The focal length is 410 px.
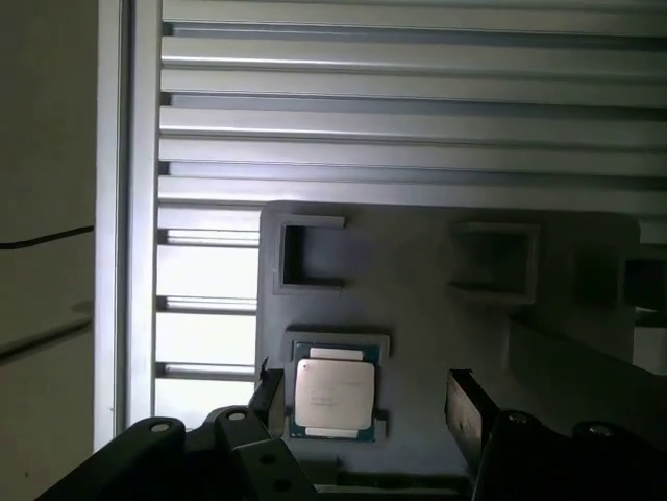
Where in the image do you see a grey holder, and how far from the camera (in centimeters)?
(438, 313), 23.5 centimeters

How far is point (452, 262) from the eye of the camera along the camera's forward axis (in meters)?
0.234

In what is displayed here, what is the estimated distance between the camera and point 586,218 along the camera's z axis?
0.235 meters

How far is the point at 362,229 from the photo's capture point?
0.234 meters

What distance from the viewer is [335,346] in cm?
22.4

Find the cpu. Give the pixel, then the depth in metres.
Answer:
(334, 395), 0.222 metres

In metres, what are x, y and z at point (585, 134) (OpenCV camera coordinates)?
(0.145, -0.070, 0.236)

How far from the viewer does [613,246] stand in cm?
23.5

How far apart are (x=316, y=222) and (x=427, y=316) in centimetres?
8.9

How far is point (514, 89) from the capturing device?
236mm

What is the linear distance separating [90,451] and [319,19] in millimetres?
1282

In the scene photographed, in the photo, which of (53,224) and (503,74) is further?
(53,224)

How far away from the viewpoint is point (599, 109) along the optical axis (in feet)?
0.774

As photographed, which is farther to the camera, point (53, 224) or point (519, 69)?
point (53, 224)

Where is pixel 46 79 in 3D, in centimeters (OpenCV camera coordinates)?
(-74.6, -45.5, 105.4)

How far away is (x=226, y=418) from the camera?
0.108 meters

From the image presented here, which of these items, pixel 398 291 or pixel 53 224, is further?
pixel 53 224

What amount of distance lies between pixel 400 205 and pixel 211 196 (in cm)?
11.0

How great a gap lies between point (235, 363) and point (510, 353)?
15.9 cm
